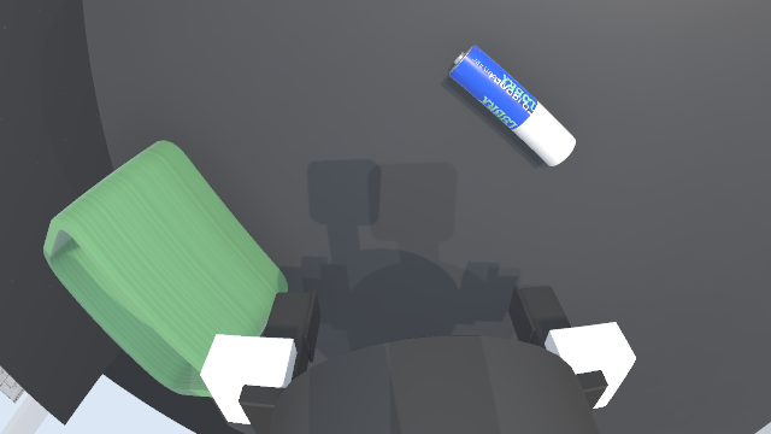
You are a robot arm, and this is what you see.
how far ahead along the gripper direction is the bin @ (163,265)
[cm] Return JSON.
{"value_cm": 3.4}
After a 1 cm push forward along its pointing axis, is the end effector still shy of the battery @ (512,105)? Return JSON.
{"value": true}
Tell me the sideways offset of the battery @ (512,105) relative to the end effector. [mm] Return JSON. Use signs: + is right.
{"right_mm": 32}
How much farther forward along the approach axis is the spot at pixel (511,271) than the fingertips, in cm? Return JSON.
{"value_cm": 4.4}
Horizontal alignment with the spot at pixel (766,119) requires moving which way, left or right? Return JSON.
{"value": "right"}
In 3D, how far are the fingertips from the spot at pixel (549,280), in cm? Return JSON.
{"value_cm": 8.3}
